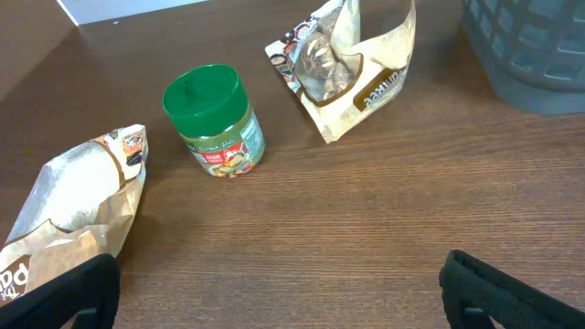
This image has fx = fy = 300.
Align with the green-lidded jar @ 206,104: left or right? Left.
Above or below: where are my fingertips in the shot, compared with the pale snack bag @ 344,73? Below.
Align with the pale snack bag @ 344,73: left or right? Right.
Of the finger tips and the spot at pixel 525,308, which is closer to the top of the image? The finger tips.
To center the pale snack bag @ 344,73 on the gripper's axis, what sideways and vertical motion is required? Right: 51 mm, up: 24 mm.
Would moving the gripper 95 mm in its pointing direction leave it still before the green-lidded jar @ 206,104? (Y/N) Y.
